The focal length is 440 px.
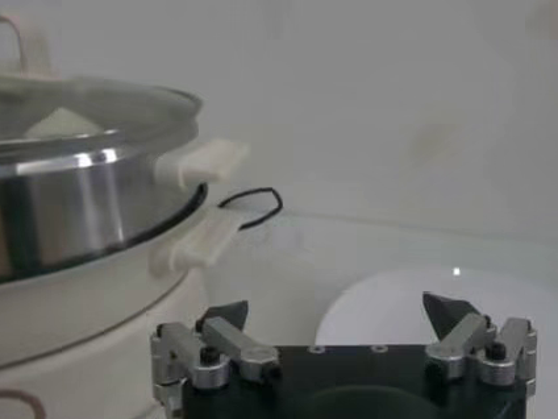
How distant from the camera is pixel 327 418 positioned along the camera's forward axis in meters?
0.12

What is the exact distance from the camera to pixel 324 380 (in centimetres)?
14.3

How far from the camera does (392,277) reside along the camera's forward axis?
0.49 m

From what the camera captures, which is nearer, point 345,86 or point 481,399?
point 481,399

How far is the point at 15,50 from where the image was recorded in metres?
0.70

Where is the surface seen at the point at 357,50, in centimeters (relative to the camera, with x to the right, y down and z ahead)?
(11.1, -22.3, 60.0)

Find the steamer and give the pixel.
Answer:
[25,220]

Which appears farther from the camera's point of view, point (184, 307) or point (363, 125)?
point (363, 125)

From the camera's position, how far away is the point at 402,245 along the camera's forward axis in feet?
2.01

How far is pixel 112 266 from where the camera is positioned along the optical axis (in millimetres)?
280

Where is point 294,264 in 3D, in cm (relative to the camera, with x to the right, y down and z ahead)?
(2.1, 7.0, 56.2)

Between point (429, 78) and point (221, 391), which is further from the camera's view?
point (429, 78)

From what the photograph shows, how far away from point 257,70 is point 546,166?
451mm

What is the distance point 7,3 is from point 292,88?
1.453 ft

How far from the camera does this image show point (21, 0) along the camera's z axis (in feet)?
2.19

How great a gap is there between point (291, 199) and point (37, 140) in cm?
48.9

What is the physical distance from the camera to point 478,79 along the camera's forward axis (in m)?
0.58

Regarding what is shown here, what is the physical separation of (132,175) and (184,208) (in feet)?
0.23
